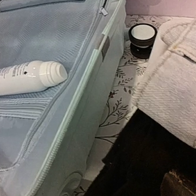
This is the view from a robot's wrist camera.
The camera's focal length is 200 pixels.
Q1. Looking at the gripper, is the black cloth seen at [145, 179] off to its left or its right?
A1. right

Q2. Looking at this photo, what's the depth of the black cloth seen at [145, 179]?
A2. 0.092 meters

